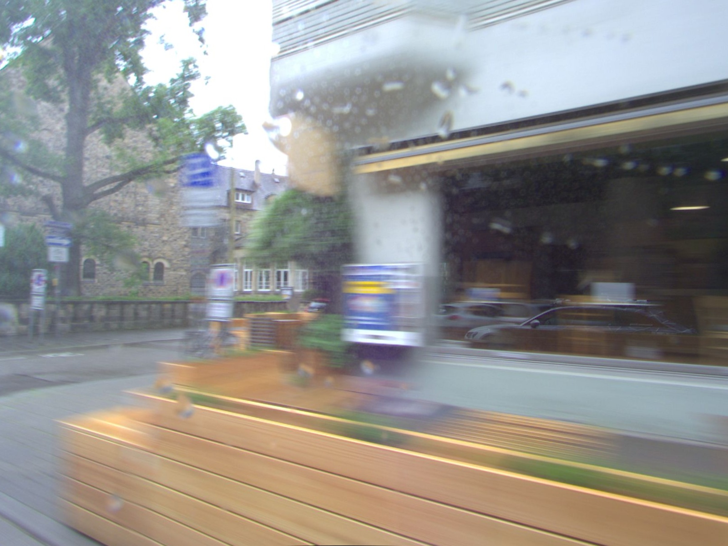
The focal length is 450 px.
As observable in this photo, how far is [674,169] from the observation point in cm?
913

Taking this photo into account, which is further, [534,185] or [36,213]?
[36,213]

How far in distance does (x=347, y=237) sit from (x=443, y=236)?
4.47 ft

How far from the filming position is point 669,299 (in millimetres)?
7387

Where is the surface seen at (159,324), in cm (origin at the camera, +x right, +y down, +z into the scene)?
(-879, 213, 1871)

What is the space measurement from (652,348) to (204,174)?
7.17 m

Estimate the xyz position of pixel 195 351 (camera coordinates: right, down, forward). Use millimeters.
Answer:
(-3719, 1656, 9660)

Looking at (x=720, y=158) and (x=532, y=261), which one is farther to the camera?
(x=532, y=261)

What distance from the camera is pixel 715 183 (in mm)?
9833

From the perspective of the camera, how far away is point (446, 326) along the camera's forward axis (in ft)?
20.1

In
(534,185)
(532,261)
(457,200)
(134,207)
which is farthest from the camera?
(134,207)

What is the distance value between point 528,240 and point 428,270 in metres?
10.2

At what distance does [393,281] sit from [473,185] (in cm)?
494

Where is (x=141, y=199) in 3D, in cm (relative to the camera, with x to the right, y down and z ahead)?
(-1702, -545, 3341)

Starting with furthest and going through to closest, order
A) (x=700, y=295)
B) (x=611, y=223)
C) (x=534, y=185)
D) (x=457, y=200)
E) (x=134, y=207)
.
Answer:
(x=134, y=207)
(x=457, y=200)
(x=534, y=185)
(x=611, y=223)
(x=700, y=295)

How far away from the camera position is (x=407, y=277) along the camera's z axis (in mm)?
5699

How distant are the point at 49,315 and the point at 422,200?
1489 cm

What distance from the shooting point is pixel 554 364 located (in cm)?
518

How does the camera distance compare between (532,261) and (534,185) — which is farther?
(532,261)

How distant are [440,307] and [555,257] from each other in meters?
9.92

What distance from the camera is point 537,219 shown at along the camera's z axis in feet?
37.8

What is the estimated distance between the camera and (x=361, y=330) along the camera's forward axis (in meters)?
5.94

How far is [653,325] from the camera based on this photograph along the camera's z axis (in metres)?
5.21
